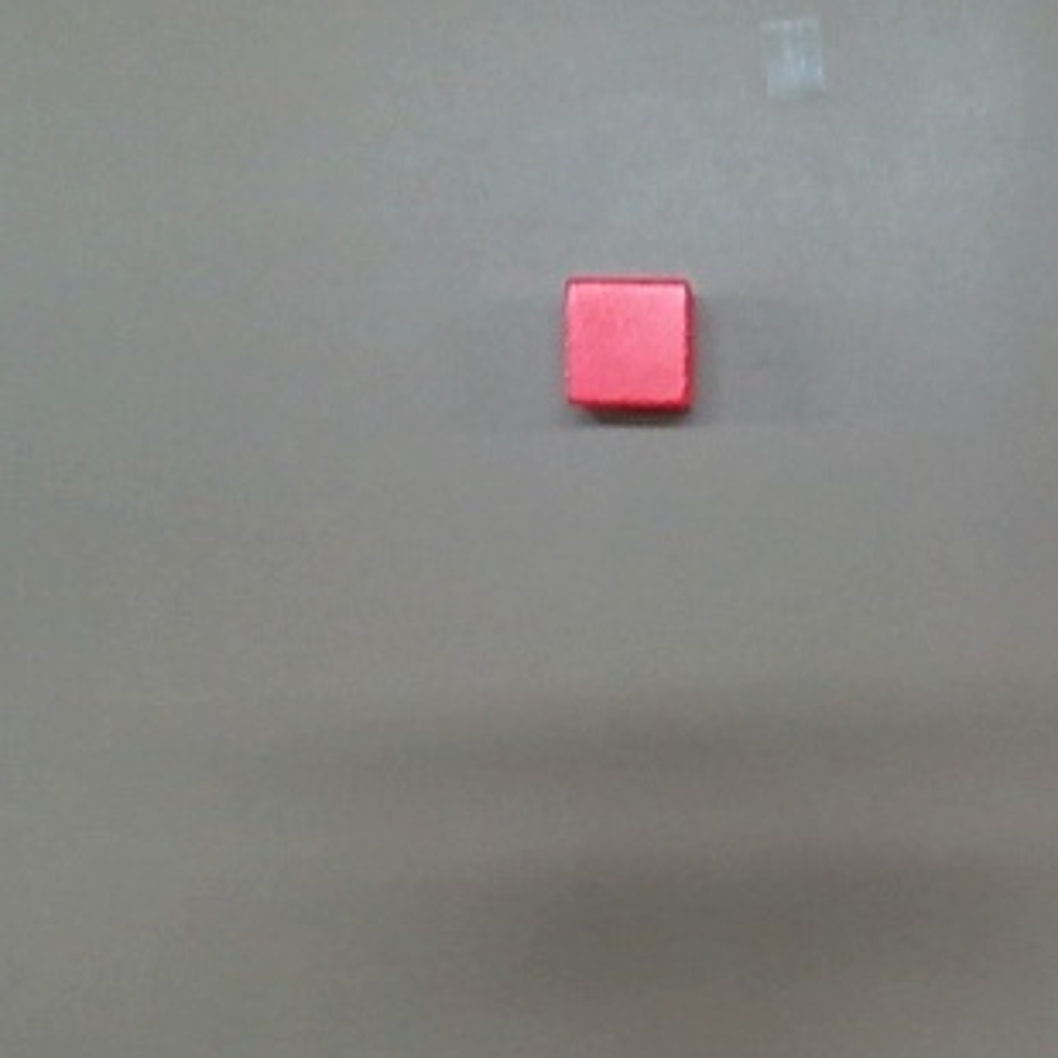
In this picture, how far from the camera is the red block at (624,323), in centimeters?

51.3 cm

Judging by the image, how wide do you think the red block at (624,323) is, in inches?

1.9 in

